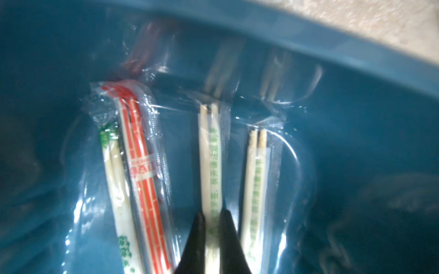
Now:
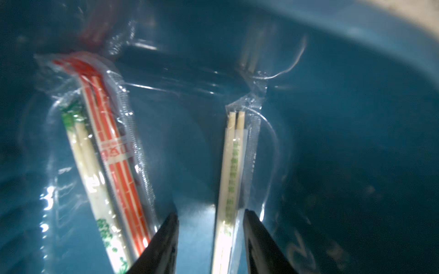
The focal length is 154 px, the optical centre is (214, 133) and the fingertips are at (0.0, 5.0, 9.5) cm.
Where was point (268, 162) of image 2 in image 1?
[290, 184]
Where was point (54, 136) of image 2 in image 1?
[89, 152]
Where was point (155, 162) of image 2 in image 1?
[179, 181]
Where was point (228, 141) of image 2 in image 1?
[251, 159]
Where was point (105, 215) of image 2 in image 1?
[126, 233]
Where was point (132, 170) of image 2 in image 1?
[156, 187]
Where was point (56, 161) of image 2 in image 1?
[87, 176]
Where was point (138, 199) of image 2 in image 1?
[160, 218]
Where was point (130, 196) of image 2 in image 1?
[153, 214]
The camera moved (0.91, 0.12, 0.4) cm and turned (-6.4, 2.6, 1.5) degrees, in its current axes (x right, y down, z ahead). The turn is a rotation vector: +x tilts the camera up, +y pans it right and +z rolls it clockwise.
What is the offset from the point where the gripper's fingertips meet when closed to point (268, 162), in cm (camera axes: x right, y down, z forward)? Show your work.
In image 1: (290, 184)
Lens distortion: small
With the camera's turn undone = (290, 184) rotated by (6.4, -2.6, -1.5) degrees = (280, 163)
Disparity in x = 280 - 268 = 12 px
Pixels from centre = 280 - 214 = 66 px
Depth = (focal length * move right - pixels from centre * move ahead) / disparity = (154 * 0.91 - 66 * 0.4) / 12 = (140.14 - 26.4) / 12 = 113.74 / 12 = 9.5 cm
Right of the camera = (x - centre x) * depth / focal length = (268 - 214) * 9.5 / 154 = 3.3 cm
Down from the camera = (y - centre y) * depth / focal length = (162 - 133) * 9.5 / 154 = 1.8 cm
From the fingertips = (right, down, depth) - fingertips = (3.3, 1.8, 9.5) - (0.0, 5.0, 9.5) = (3.3, -3.2, 0.0) cm
Is that point where the fingertips would close? no
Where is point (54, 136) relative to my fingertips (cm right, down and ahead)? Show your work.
In image 1: (89, 152)
Lens distortion: small
With the camera's turn undone = (89, 152) rotated by (6.4, -2.6, -1.5) degrees = (78, 139)
Disparity in x = 78 - 54 = 24 px
Pixels from centre = 78 - 214 = -136 px
Depth = (focal length * move right - pixels from centre * move ahead) / disparity = (154 * 0.91 - (-136) * 0.4) / 24 = (140.14 - (-54.4)) / 24 = 194.54 / 24 = 8.1 cm
Right of the camera = (x - centre x) * depth / focal length = (54 - 214) * 8.1 / 154 = -8.4 cm
Down from the camera = (y - centre y) * depth / focal length = (136 - 133) * 8.1 / 154 = 0.2 cm
From the fingertips = (right, down, depth) - fingertips = (-8.4, 0.2, 8.1) - (0.0, 5.0, 9.5) = (-8.4, -4.8, -1.4) cm
Is that point where the fingertips would close? no
